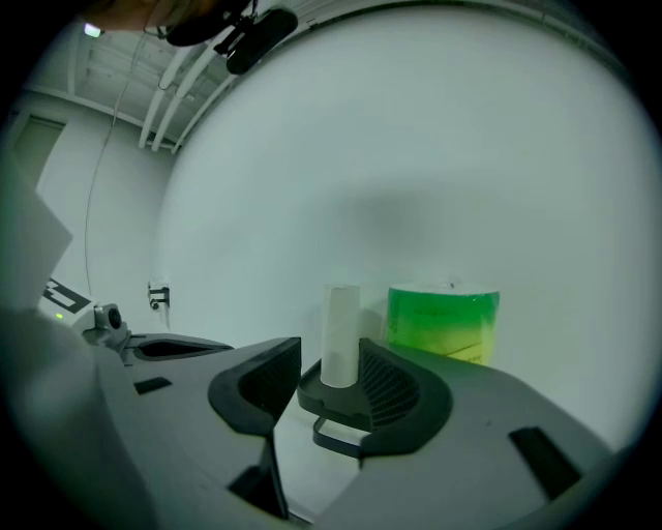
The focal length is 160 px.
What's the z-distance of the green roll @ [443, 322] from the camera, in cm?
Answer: About 8.2 centimeters.
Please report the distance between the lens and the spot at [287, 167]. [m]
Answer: About 0.278 meters.
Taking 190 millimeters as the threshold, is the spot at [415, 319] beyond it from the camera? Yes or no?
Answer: No.
